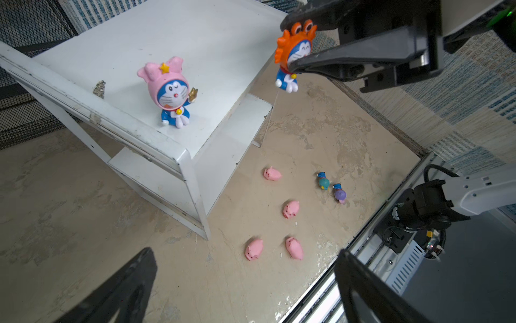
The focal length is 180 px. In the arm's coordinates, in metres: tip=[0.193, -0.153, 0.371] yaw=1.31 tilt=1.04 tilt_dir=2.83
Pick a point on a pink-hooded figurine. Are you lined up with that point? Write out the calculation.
Pink-hooded figurine: pixel (170, 92)
Going straight down, the gripper lands at: (230, 276)
Offset right in the picture ≈ -0.056 m
Offset up in the picture ≈ 0.099 m
Picture right, in the arm's axes = (cos(yaw), sin(yaw)) = (cos(1.31), sin(1.31)) = (0.258, 0.966)
Picture up, in the arm's axes = (-sin(yaw), cos(yaw)) = (-0.966, 0.258)
Move = offset right × picture right + offset up × picture up = -0.056 × (0.258, 0.966) + 0.099 × (-0.966, 0.258) = (-0.110, -0.029) m
New position = tip + move = (0.193, -0.153) + (-0.110, -0.029) = (0.083, -0.182) m
Distance to move = √((-0.110)² + (-0.029)²) = 0.114 m
Lined up (within 0.02 m)? 0.114 ≥ 0.02, so no
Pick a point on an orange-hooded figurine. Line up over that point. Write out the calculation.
Orange-hooded figurine: pixel (293, 53)
Going straight down, the gripper lands at: (230, 276)
Offset right in the picture ≈ 0.034 m
Offset up in the picture ≈ 0.131 m
Picture right, in the arm's axes = (cos(yaw), sin(yaw)) = (cos(1.31), sin(1.31)) = (0.258, 0.966)
Picture up, in the arm's axes = (-sin(yaw), cos(yaw)) = (-0.966, 0.258)
Move = offset right × picture right + offset up × picture up = 0.034 × (0.258, 0.966) + 0.131 × (-0.966, 0.258) = (-0.118, 0.067) m
New position = tip + move = (0.193, -0.153) + (-0.118, 0.067) = (0.075, -0.086) m
Distance to move = √((-0.118)² + 0.067²) = 0.136 m
Already lined up (within 0.02 m)? 0.136 ≥ 0.02, so no
